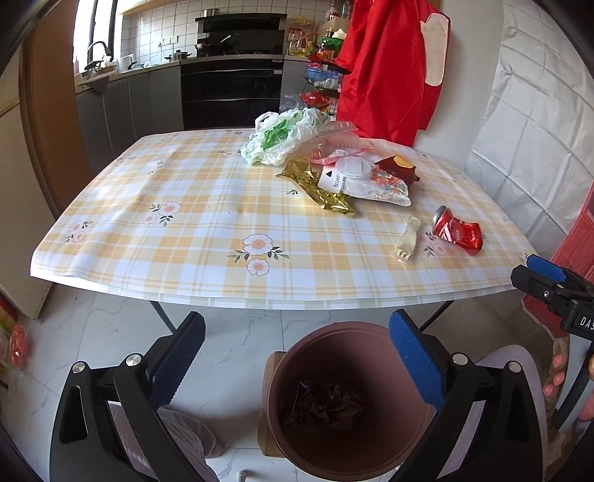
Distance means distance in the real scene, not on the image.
straight-line distance pixel (137, 405) to pixel (436, 217) ... 0.432 metres
straight-line distance pixel (120, 243) to pixel (205, 131) ... 0.503 metres
straight-line distance pixel (189, 64) to pixel (446, 148) ... 2.023 metres
pixel (205, 131) depth from viewpoint ... 0.620 metres
pixel (436, 217) depth beyond pixel (120, 243) ... 0.073 metres
farther from lens, pixel (162, 328) or pixel (189, 64) ... pixel (189, 64)
pixel (137, 405) camera range ... 0.041 metres
pixel (446, 148) depth ... 0.703 metres
